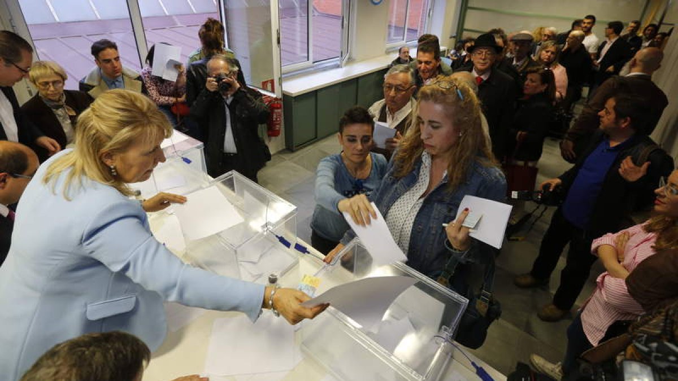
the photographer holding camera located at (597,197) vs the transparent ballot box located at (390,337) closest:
transparent ballot box
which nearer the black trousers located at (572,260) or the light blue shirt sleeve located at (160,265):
light blue shirt sleeve
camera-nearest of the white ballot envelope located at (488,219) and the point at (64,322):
point at (64,322)
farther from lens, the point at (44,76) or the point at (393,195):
point at (44,76)
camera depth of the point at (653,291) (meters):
1.37
